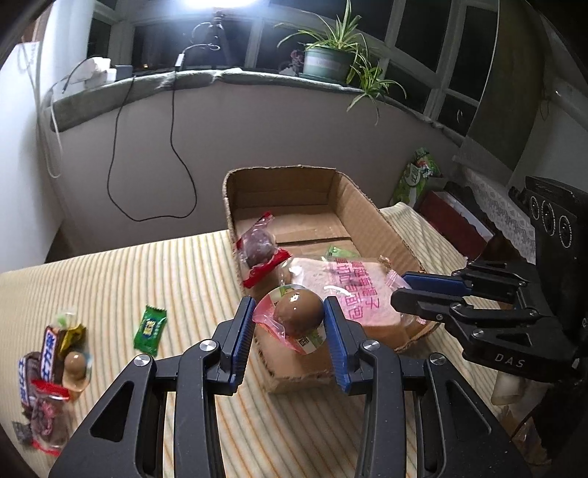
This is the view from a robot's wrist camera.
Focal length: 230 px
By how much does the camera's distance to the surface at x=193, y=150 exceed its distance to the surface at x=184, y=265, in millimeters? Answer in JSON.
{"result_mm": 232}

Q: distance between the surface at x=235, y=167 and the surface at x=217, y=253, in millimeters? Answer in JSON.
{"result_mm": 359}

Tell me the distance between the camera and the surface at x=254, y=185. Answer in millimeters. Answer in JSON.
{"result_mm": 304}

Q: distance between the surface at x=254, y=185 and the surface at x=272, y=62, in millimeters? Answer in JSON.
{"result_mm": 1095}

